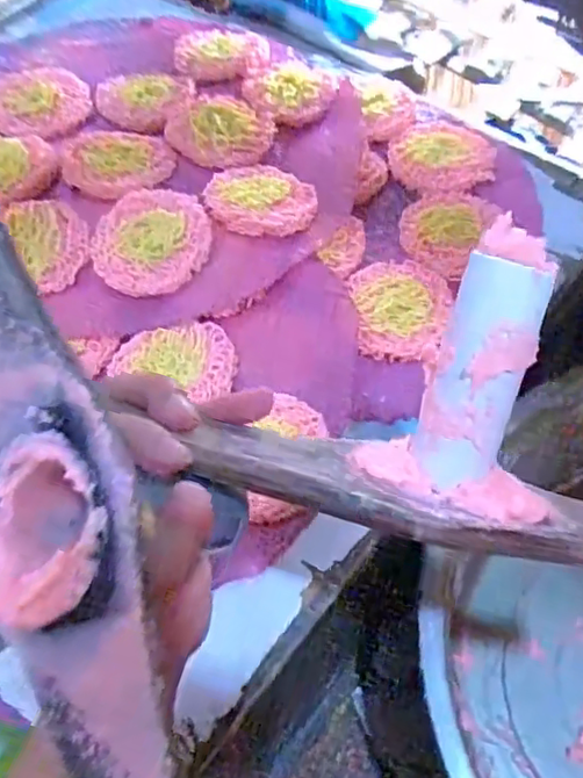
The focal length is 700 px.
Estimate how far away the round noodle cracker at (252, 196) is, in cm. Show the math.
Endpoints: (202, 199), (318, 202)
Physical span: about 8.2 cm
Span in the image = sqrt((318 - 202)^2 + (202 - 199)^2) = 116 px
Distance = focal length * physical span / span in the image = 700 * 8.2 / 116 = 49.5 cm
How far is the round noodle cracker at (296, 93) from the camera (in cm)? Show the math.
Endpoints: (241, 89), (339, 89)
Physical span: about 8.2 cm
Span in the image = 339 - 241 = 98 px
Distance = focal length * physical span / span in the image = 700 * 8.2 / 98 = 58.6 cm
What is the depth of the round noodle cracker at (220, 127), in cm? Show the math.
Endpoints: (163, 131), (276, 131)
Physical span: about 8.7 cm
Span in the image = 276 - 163 = 113 px
Distance = focal length * physical span / span in the image = 700 * 8.7 / 113 = 53.9 cm
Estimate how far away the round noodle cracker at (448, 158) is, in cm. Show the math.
Endpoints: (387, 158), (496, 158)
Physical span: about 8.6 cm
Span in the image = 496 - 387 = 109 px
Distance = focal length * physical span / span in the image = 700 * 8.6 / 109 = 55.2 cm
